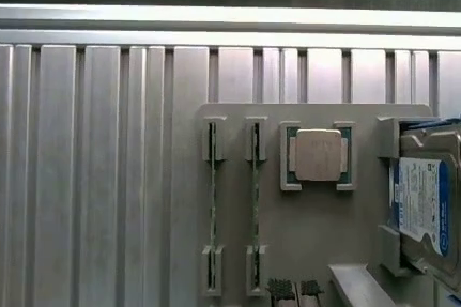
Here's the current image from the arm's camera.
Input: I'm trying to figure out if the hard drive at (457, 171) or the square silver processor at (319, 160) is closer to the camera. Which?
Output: The hard drive
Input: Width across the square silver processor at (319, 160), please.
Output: Approximately 1.7 inches
